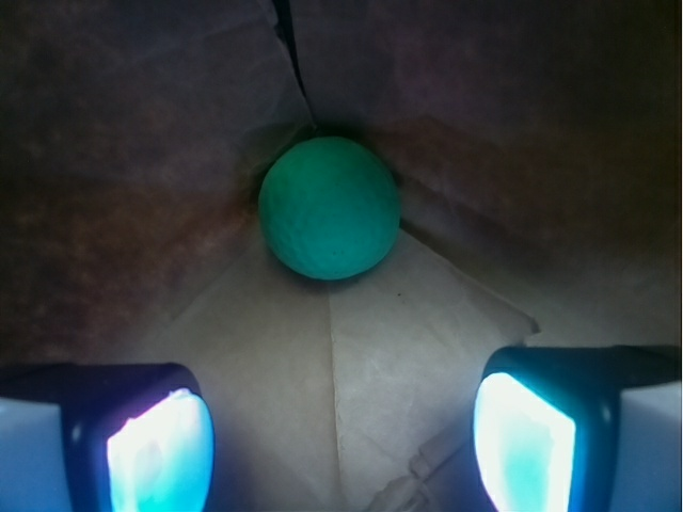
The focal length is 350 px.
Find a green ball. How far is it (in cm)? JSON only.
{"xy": [328, 197], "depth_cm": 9.1}
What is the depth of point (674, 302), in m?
0.09
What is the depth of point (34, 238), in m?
0.08
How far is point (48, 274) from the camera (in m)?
0.09
